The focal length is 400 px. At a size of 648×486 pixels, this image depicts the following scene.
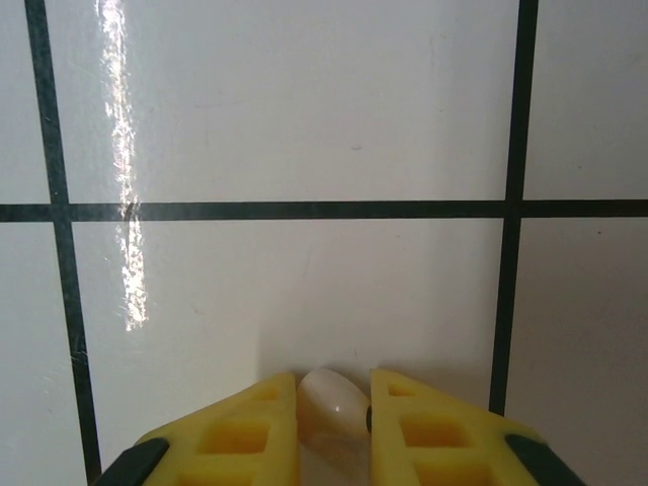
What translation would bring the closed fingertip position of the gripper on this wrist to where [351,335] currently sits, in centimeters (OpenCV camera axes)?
(0.5, -1.4, 0.1)

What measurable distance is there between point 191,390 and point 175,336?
0.55 inches

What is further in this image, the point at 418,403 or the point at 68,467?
the point at 68,467

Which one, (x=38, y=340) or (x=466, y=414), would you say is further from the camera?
(x=38, y=340)

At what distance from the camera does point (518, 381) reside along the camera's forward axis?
9.6 cm

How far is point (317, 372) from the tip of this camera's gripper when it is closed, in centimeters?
0.8

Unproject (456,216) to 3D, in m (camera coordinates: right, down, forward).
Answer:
(0.029, -0.007, 0.089)

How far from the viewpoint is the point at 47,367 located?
0.09 meters

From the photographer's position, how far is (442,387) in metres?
0.10

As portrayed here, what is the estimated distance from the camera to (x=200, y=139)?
85 millimetres

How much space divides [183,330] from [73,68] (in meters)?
0.06

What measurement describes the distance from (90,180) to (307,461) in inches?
3.22

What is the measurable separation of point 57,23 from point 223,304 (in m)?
0.07

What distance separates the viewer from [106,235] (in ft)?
0.29

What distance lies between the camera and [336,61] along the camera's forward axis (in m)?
0.08

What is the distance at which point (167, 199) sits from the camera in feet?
0.29

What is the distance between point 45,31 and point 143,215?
41mm

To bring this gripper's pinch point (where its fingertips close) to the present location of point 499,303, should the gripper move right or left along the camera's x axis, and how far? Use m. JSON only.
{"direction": "right", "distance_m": 0.039}

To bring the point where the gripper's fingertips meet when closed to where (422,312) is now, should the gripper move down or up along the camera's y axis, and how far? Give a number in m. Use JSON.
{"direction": "up", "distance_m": 0.019}

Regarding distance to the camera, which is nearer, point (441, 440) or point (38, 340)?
point (441, 440)

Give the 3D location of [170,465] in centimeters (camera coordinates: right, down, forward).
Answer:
(-2.2, 3.1, 5.7)

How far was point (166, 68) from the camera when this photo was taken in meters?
0.08

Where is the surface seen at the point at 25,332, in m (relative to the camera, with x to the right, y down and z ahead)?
(-0.070, 0.020, 0.092)

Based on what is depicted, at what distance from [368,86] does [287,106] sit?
0.057 ft

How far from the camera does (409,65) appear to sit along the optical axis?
3.26 inches
